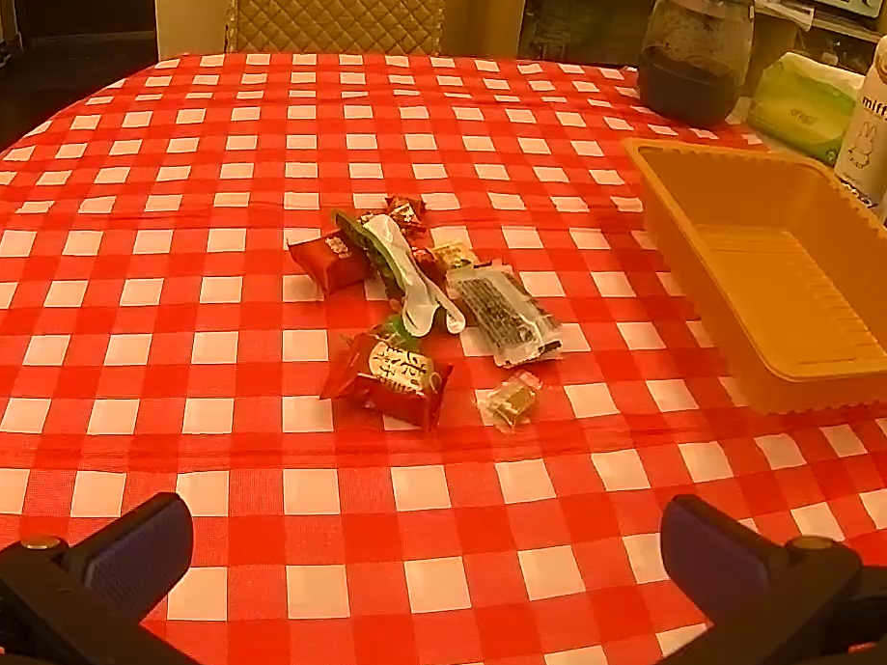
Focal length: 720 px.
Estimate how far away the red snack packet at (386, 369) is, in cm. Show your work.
True span ≈ 6.0 cm
Edge pixels: (340, 355), (443, 386)
Apparent span = √((443 − 340)² + (386 − 355)²) = 108 px
Distance from the camera = focal length × true span / apparent span = 720 × 6.0 / 108 = 40.0 cm
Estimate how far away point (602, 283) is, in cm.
50.8
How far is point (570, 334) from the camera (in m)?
0.461
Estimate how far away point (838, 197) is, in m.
0.547
